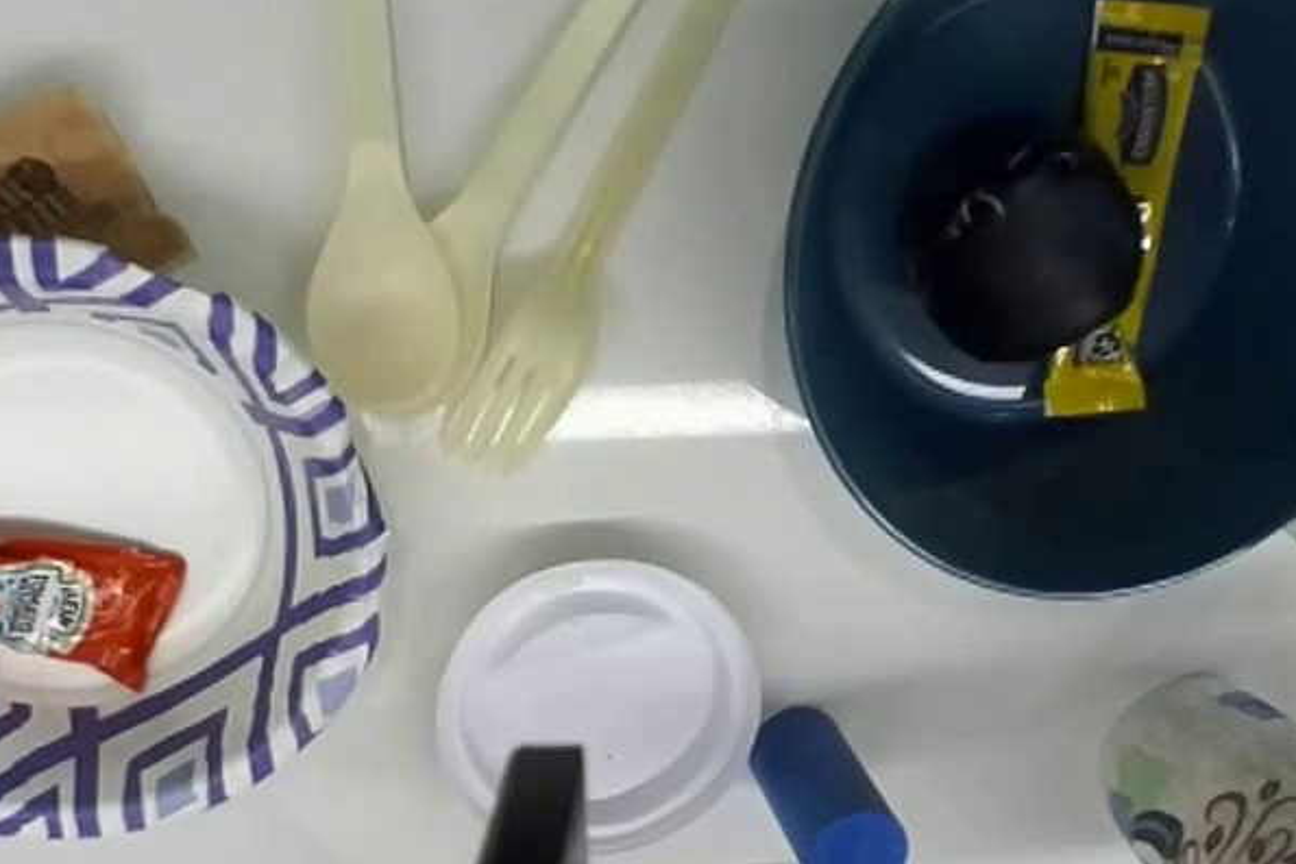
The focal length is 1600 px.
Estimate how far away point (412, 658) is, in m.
0.44
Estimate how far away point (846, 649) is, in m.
0.48
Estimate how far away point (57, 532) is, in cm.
40.1
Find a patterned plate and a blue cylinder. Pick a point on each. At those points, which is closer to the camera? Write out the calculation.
Patterned plate: at (312, 458), depth ≈ 38.0 cm
Blue cylinder: at (822, 797), depth ≈ 43.6 cm
Compare the depths: 38.0 < 43.6
Closer to the camera: patterned plate
